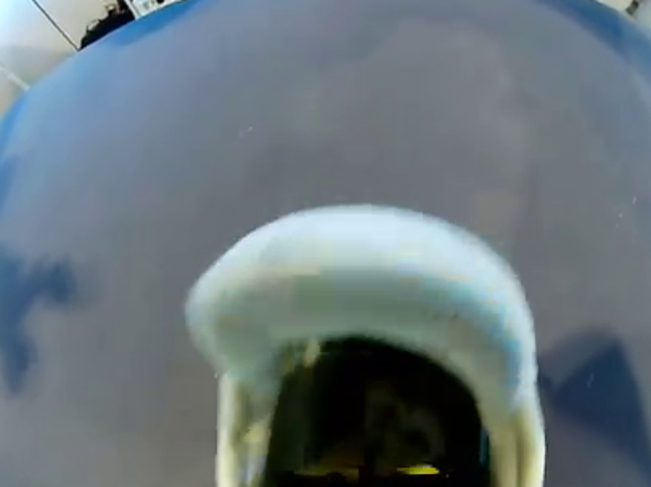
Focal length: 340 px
The spot at (95, 380) lies at roughly 6.5 inches from the camera.
Taking depth into account, the spot at (95, 380) and the spot at (256, 97) are 8.0 inches apart.
The range from the camera to the spot at (256, 97) is 8.0 inches.
The spot at (545, 143) sits 6.3 inches from the camera.
The range from the camera to the spot at (102, 208) is 8.0 inches.
